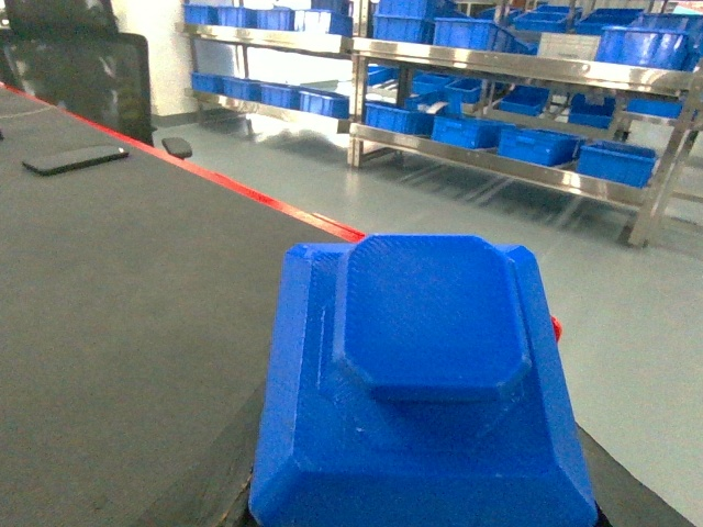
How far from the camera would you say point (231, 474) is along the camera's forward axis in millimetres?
65

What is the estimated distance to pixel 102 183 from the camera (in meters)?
0.783

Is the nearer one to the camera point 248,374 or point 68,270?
point 248,374

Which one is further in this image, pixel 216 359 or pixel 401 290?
pixel 216 359

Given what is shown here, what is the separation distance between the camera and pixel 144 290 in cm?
49.9

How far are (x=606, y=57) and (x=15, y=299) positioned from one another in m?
2.583

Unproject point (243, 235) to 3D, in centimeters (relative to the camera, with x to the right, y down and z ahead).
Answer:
(-16.8, -5.5, 63.6)

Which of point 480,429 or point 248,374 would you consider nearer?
point 480,429

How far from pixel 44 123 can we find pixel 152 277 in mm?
867

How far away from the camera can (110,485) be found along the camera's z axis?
0.294 meters

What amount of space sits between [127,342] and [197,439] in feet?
0.479

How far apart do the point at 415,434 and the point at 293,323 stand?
2.4cm

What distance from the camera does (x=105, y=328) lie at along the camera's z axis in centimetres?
43.5

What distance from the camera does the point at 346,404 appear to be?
0.062 meters

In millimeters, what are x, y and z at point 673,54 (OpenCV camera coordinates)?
(1442, -1016, 2036)

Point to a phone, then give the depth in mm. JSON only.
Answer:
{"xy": [76, 161], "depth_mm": 838}

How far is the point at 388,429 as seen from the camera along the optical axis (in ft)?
0.201

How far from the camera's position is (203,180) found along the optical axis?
0.820m
